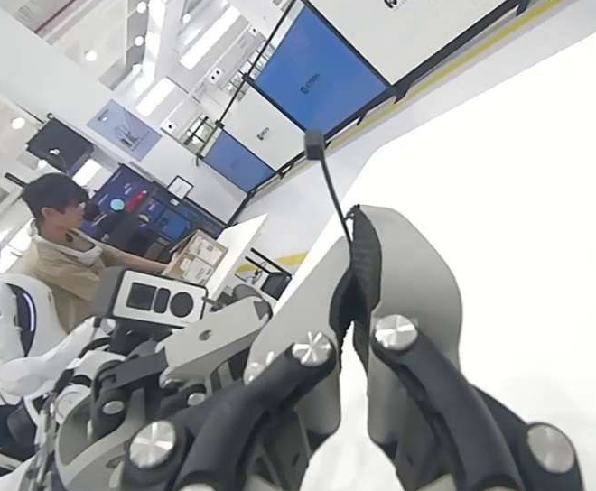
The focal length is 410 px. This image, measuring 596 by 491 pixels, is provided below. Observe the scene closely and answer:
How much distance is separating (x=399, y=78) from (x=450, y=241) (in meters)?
2.56

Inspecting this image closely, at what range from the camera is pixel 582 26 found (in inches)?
55.57

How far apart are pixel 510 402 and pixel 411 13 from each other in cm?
246.4

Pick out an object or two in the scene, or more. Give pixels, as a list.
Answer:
- held zip tie (329, 184)

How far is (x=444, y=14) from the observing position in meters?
2.06

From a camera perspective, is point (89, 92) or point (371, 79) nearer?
point (371, 79)

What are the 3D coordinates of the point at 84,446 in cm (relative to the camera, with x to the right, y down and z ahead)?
(-9.7, 9.5, 22.3)

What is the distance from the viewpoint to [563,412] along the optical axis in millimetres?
197

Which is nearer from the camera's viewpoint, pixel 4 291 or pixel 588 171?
pixel 588 171

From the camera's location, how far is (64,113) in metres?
3.61

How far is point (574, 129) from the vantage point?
0.31 meters

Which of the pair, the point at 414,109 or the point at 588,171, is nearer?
the point at 588,171

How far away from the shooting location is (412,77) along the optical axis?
253.4cm

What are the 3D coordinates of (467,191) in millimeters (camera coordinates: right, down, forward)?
(182, -58, 401)

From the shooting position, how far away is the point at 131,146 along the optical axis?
3799 mm

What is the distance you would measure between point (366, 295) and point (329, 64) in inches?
120.90

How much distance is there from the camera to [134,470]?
74mm
